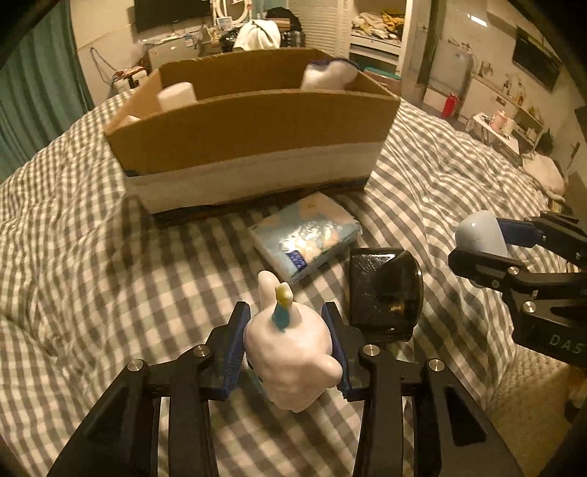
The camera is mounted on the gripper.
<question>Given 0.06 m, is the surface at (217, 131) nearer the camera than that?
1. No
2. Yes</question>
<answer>1.</answer>
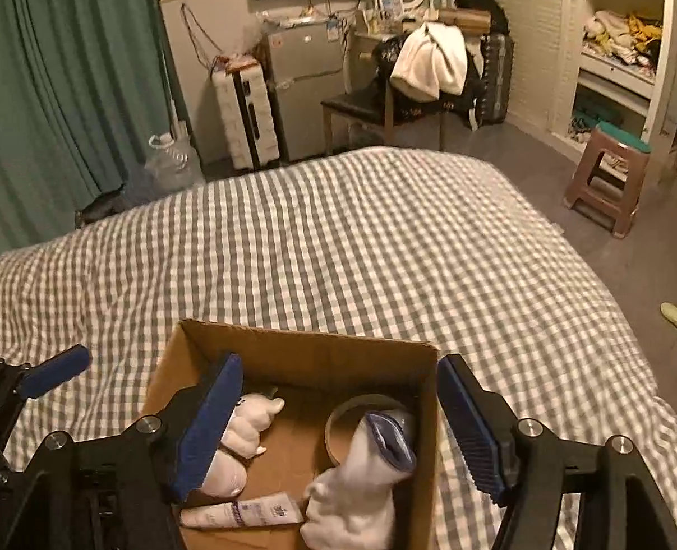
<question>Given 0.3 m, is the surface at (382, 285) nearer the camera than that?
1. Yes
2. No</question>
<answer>2.</answer>
